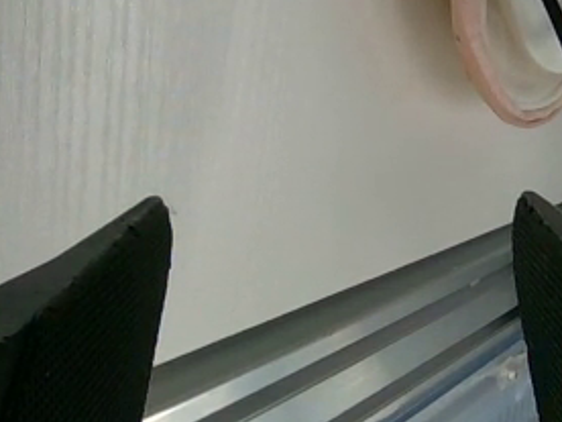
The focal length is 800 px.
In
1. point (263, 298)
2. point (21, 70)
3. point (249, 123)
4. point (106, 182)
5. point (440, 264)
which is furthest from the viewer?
point (440, 264)

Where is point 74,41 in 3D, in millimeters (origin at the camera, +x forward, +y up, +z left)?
(190, 40, 49)

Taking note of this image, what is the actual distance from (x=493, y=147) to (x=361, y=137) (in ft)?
0.379

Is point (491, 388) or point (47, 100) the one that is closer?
point (47, 100)

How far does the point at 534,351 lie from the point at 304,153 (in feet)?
0.484

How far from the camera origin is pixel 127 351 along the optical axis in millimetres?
126

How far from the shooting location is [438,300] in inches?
14.84

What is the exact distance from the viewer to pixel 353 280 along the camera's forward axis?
0.316 meters

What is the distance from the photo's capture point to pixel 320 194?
283 millimetres

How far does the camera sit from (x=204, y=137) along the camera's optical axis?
23.2 centimetres

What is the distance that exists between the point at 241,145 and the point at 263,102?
1.5cm

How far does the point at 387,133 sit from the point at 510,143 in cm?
11.6

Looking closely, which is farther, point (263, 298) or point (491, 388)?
point (491, 388)

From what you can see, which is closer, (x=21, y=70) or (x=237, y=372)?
(x=21, y=70)

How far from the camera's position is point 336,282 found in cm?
30.7

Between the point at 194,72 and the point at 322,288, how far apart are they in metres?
0.111

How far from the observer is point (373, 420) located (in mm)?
354

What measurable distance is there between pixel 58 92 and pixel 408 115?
16.1 centimetres

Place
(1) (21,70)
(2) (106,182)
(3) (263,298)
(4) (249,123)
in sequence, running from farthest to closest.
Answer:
(3) (263,298)
(4) (249,123)
(2) (106,182)
(1) (21,70)

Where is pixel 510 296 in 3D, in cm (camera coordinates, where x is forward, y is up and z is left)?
(44.3, -4.7, -12.7)

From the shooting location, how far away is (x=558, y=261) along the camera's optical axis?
11.5cm

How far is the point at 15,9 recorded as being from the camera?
176mm

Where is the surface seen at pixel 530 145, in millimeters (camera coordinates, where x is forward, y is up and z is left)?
(417, 35, -133)
